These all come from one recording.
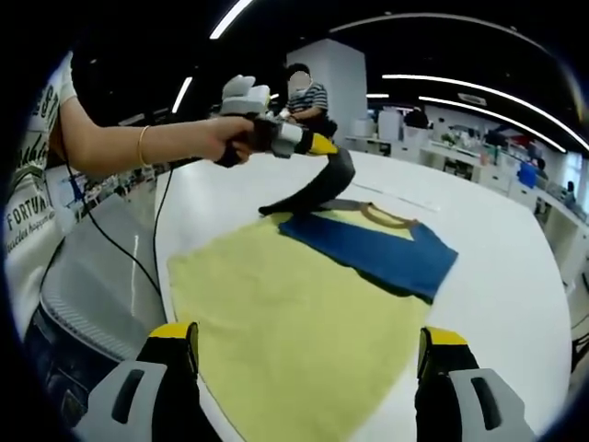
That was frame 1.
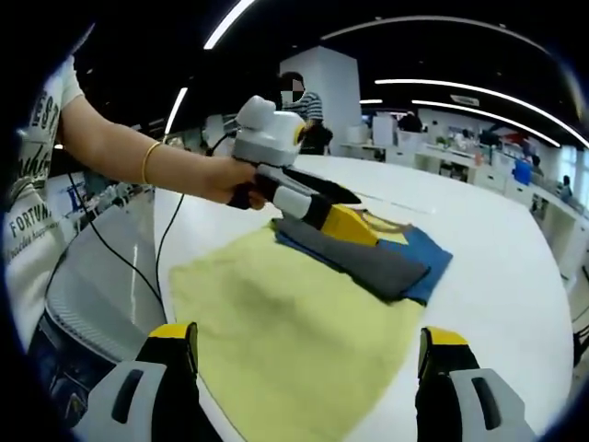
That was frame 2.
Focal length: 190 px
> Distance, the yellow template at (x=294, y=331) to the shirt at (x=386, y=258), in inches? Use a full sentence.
The 3D distance between the yellow template at (x=294, y=331) and the shirt at (x=386, y=258) comes to 7.1 inches.
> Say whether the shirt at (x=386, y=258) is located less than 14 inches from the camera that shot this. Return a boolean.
True
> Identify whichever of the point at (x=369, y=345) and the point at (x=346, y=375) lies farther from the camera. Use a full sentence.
Between the point at (x=369, y=345) and the point at (x=346, y=375), the greater distance from the camera belongs to the point at (x=369, y=345).
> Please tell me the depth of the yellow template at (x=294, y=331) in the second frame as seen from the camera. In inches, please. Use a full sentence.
From where the picture was taken, the yellow template at (x=294, y=331) in the second frame is about 7.8 inches away.
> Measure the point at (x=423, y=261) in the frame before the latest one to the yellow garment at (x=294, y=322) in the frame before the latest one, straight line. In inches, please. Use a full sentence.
Going straight from the point at (x=423, y=261) in the frame before the latest one to the yellow garment at (x=294, y=322) in the frame before the latest one covers 8.1 inches.
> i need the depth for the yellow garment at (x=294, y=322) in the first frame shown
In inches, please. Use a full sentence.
From the lens, the yellow garment at (x=294, y=322) in the first frame shown is about 7.8 inches away.
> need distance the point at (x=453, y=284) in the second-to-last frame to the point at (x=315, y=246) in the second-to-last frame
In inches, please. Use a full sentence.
From the point at (x=453, y=284) in the second-to-last frame to the point at (x=315, y=246) in the second-to-last frame it is 8.9 inches.
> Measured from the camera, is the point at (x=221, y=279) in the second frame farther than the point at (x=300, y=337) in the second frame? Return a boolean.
True
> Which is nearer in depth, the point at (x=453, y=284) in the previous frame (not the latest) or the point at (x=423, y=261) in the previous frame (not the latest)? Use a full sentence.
The point at (x=453, y=284) in the previous frame (not the latest) and the point at (x=423, y=261) in the previous frame (not the latest) differ in depth, and the closer of them is the point at (x=453, y=284) in the previous frame (not the latest).
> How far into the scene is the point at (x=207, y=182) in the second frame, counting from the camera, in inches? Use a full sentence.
Looking through the camera, the point at (x=207, y=182) in the second frame is about 8.1 inches away.
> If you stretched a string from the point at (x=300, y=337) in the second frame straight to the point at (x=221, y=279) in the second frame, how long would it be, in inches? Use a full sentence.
The distance of the point at (x=300, y=337) in the second frame from the point at (x=221, y=279) in the second frame is about 6.3 inches.
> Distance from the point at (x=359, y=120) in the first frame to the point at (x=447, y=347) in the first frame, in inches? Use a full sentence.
Going straight from the point at (x=447, y=347) in the first frame to the point at (x=359, y=120) in the first frame covers 113.6 inches.
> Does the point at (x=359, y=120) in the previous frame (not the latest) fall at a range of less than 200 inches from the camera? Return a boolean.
True
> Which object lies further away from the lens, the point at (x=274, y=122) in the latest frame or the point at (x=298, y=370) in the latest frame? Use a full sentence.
From the camera's viewpoint, the farther of the point at (x=274, y=122) in the latest frame and the point at (x=298, y=370) in the latest frame is the point at (x=274, y=122) in the latest frame.
